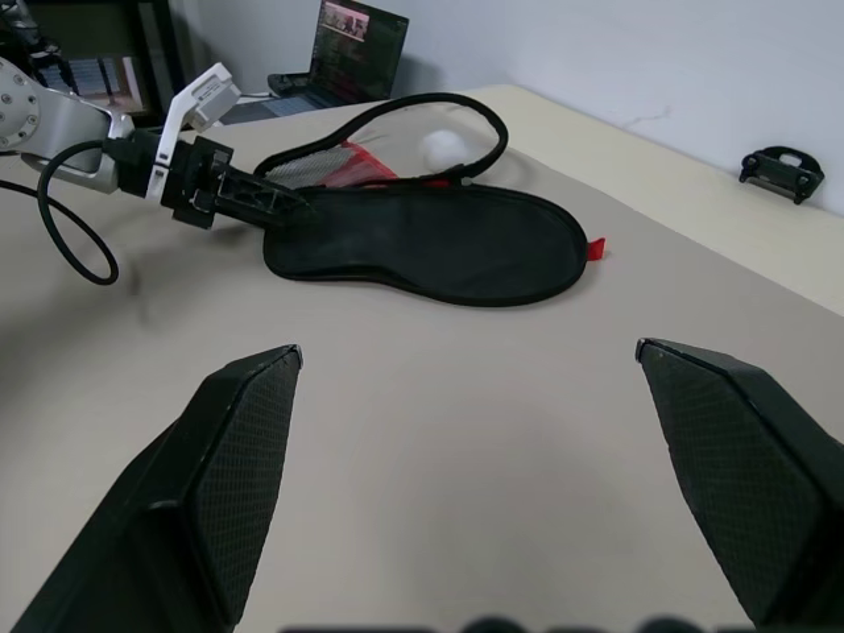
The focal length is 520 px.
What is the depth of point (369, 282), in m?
0.412
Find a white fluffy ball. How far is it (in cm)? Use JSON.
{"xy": [443, 148], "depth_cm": 54.0}
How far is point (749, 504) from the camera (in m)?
0.070
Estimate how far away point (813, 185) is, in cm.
56.9
